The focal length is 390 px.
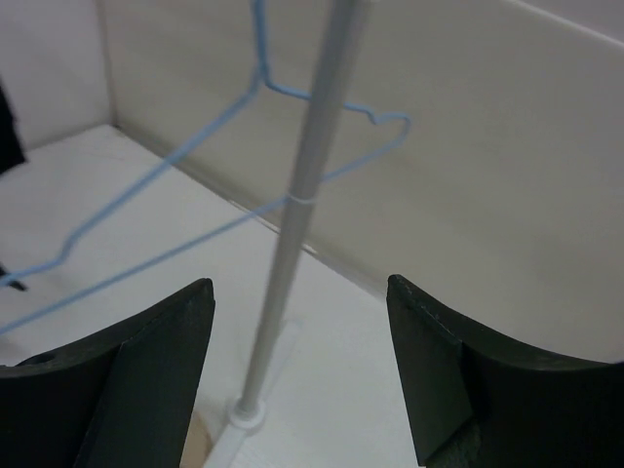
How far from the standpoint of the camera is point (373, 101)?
23.73 inches

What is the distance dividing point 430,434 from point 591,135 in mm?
524

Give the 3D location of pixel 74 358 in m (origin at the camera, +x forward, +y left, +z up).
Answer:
(0.074, 0.047, -0.024)

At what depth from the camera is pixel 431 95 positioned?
0.55 m

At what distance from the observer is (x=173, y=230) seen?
2.586 feet

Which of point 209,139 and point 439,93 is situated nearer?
point 439,93

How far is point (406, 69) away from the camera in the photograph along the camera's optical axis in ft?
1.81

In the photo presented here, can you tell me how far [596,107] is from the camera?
0.46 meters

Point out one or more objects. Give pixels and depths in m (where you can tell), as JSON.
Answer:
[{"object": "light-blue wire hanger", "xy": [161, 168]}, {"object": "white upright post", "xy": [292, 244], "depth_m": 0.291}]

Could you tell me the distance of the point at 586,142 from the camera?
1.582 feet

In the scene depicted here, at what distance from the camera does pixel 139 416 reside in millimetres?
86

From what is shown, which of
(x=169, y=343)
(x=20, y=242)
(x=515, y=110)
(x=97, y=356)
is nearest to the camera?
(x=97, y=356)

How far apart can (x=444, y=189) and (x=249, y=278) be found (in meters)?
0.40

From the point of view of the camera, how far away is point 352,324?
742 millimetres

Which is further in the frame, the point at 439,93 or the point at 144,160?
the point at 144,160

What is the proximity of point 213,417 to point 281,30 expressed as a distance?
2.004ft

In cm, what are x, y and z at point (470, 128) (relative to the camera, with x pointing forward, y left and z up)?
(54.8, -22.4, 15.5)

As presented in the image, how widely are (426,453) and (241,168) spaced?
802 millimetres
